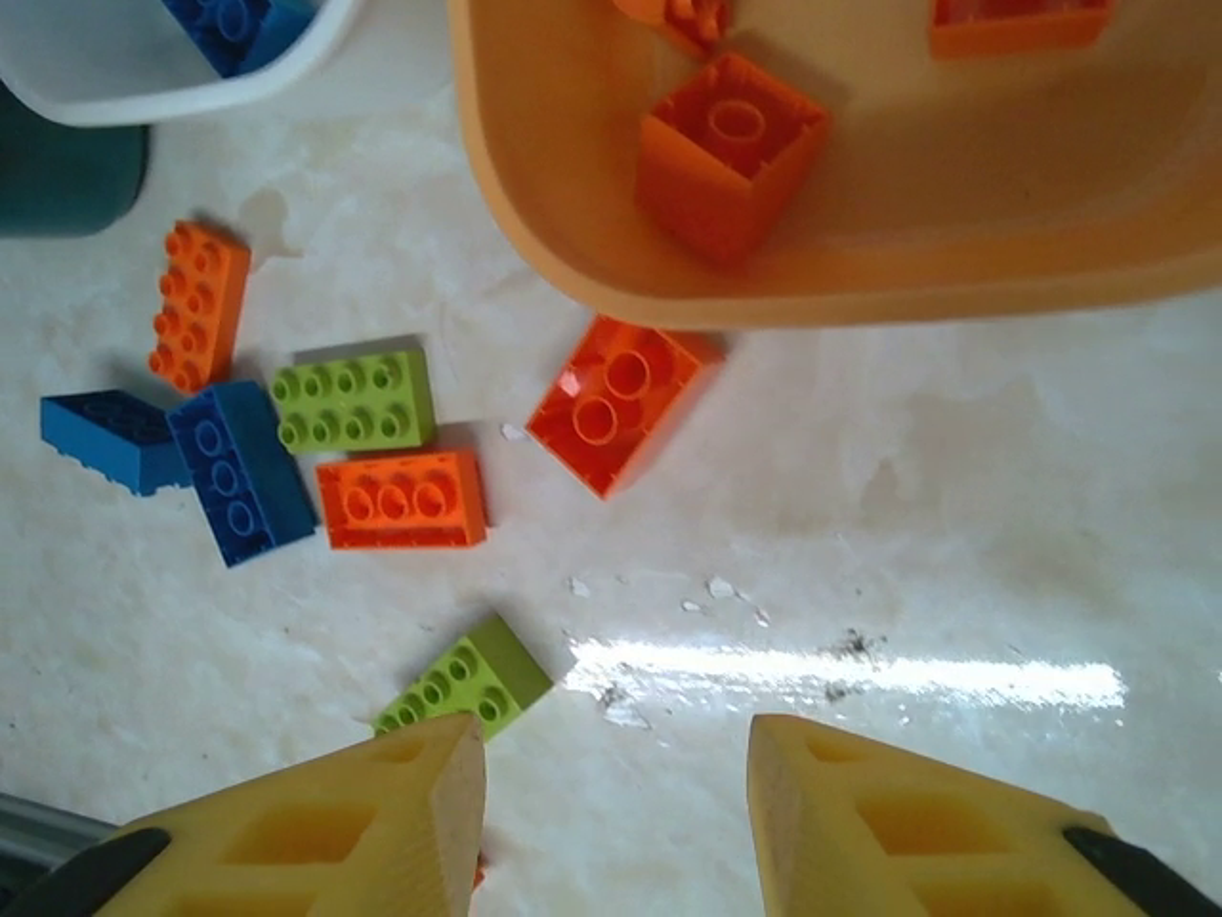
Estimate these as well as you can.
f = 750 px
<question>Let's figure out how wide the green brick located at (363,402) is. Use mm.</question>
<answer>30 mm</answer>
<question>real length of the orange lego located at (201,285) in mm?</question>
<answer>64 mm</answer>
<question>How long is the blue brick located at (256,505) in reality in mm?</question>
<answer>61 mm</answer>
